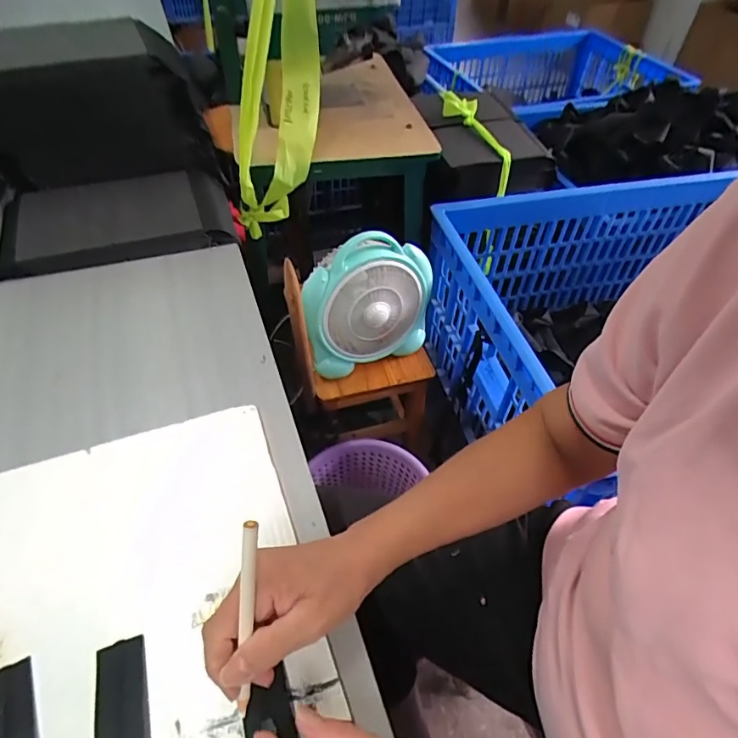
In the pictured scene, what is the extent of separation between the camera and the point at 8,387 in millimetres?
504

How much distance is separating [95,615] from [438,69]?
1859 millimetres

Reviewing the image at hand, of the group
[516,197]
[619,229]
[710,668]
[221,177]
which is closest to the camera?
[710,668]

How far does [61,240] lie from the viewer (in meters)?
0.604

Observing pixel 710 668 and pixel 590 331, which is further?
pixel 590 331

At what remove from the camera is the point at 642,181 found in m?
1.087

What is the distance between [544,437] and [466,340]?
0.550 metres

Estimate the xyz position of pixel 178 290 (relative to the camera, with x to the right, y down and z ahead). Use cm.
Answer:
(-22.7, -9.3, 59.9)

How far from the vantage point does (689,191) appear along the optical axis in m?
1.148

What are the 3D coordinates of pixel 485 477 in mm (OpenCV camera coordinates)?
(93, 86, 400)

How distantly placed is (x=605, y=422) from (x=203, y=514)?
1.021ft

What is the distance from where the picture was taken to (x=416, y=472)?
996mm

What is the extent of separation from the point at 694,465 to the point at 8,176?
81.8 cm

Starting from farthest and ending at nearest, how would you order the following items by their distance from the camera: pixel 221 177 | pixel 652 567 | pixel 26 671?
pixel 221 177 > pixel 26 671 > pixel 652 567

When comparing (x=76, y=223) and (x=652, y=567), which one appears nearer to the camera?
(x=652, y=567)

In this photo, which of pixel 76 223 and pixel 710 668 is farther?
pixel 76 223

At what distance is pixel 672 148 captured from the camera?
1241 mm

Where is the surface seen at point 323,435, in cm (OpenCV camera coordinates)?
(-8.7, 12.8, 96.7)

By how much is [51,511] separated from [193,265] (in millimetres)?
329

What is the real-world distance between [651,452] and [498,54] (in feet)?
7.657

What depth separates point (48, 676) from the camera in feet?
1.103

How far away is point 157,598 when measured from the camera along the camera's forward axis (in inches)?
14.54

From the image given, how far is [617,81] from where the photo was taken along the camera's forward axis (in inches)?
76.87
